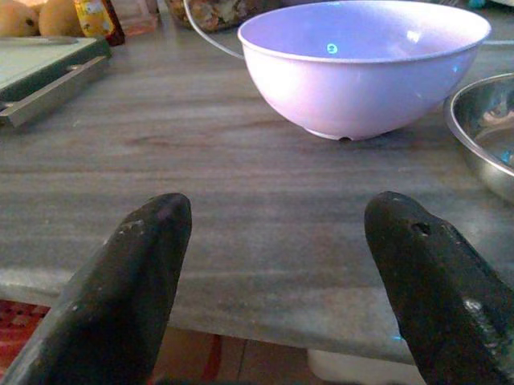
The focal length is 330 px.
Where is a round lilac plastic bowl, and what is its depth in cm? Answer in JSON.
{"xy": [361, 67], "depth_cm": 14.3}
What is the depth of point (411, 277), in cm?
7.3
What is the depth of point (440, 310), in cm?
6.3
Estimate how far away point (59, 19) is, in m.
0.411
